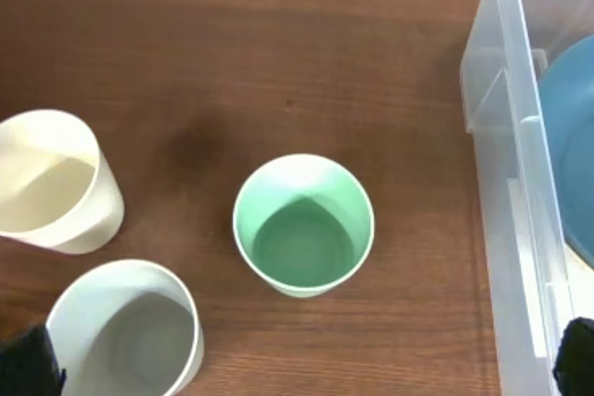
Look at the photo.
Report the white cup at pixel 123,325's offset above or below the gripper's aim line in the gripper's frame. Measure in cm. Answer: Shift 17.1 centimeters down.
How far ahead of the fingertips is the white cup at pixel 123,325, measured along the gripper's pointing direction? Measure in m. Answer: 0.188 meters ahead.
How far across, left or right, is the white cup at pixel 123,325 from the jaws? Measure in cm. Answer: That's 12.2 centimeters to the left.
